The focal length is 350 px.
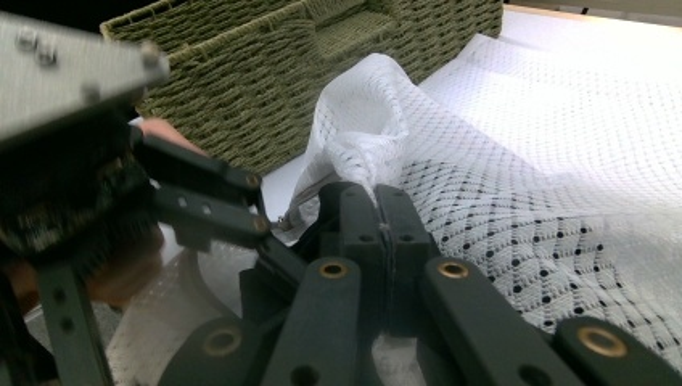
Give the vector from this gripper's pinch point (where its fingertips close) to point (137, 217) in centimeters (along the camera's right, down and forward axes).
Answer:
(-9.0, 0.2, 2.6)

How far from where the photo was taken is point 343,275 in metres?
0.072

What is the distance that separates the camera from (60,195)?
0.405 ft

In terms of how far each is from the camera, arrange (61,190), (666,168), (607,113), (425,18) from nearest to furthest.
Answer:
(61,190)
(666,168)
(607,113)
(425,18)

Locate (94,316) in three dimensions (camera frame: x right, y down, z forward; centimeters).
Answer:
(-8.0, 4.0, 11.2)

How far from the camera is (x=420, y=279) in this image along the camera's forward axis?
75 millimetres

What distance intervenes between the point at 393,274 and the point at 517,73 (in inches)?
12.80

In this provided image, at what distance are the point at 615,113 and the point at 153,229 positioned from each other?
0.322m

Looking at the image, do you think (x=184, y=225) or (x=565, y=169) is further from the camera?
(x=565, y=169)

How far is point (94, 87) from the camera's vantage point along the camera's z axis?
0.347 feet

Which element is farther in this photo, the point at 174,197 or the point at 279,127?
the point at 279,127

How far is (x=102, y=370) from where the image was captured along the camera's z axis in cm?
10.2

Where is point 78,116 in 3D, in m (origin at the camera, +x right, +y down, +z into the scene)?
(-0.080, -0.023, 0.106)

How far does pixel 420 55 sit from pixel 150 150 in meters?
0.288

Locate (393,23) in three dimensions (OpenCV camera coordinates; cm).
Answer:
(4.9, -15.6, 31.8)

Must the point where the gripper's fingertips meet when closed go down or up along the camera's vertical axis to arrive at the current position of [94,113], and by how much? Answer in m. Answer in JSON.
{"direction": "up", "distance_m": 0.034}

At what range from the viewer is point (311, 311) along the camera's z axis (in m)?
0.061

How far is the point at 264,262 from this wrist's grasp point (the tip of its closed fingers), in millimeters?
47

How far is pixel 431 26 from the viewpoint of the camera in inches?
13.46

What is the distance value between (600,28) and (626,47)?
0.046 meters

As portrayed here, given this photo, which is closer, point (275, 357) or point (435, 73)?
point (275, 357)

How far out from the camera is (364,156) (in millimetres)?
156

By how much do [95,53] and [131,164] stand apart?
0.045m

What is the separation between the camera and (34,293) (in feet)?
0.386

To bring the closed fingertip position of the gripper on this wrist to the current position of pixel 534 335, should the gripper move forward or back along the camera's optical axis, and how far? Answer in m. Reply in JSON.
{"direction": "back", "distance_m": 0.058}

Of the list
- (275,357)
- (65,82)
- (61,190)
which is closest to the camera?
(275,357)

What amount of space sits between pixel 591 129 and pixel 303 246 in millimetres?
242
